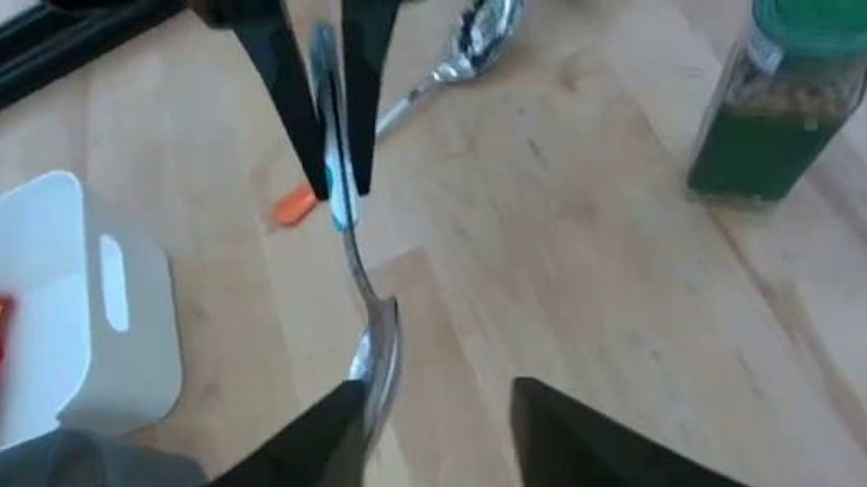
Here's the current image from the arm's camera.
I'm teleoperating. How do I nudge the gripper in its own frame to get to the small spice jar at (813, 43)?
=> Right by 127 millimeters, up by 75 millimeters, forward by 92 millimeters.
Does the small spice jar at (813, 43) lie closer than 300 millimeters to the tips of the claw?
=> Yes.
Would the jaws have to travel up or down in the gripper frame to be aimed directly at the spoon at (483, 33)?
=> Up.
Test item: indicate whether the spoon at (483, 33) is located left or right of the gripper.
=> Right.
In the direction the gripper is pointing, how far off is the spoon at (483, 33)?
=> Roughly 256 millimeters.
